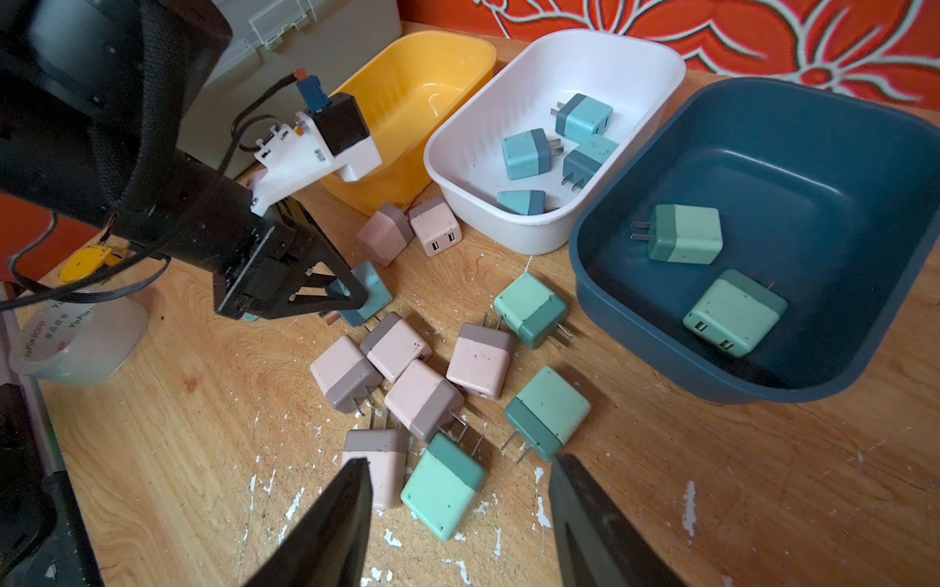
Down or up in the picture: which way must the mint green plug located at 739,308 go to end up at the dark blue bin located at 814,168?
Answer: up
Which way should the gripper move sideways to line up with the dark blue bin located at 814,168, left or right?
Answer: right
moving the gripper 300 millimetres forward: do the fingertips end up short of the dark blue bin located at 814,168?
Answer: no
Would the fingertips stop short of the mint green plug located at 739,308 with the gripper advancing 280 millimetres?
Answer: no
